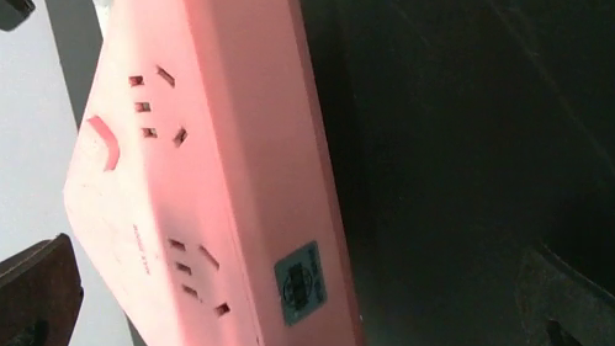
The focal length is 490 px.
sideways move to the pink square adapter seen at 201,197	0.021 meters to the left
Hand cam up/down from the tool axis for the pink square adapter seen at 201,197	up
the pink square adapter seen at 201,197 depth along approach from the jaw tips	0.009 meters
